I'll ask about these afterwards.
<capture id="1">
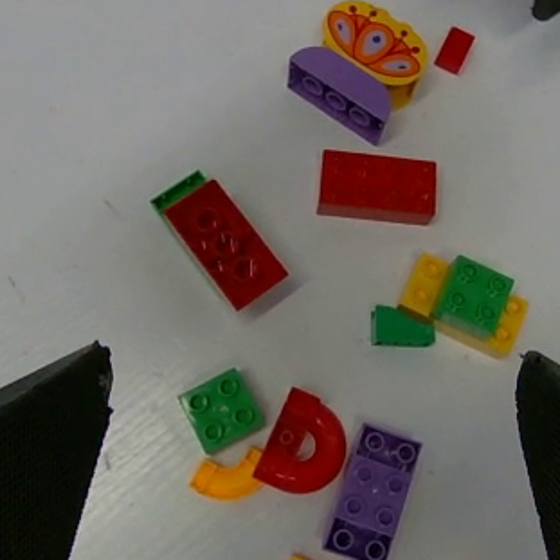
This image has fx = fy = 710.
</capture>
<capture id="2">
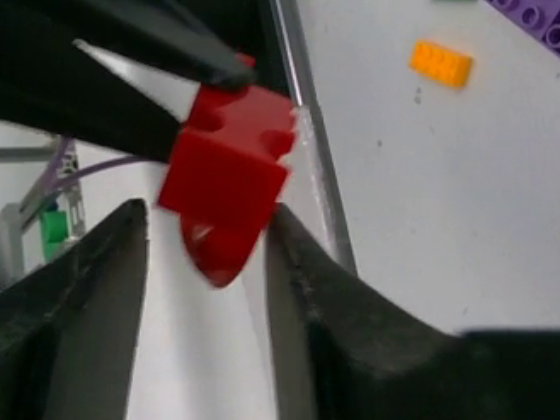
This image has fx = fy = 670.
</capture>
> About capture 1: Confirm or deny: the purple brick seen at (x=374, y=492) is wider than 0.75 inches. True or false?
true
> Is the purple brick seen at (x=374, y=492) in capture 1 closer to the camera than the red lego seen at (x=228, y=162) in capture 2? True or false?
false
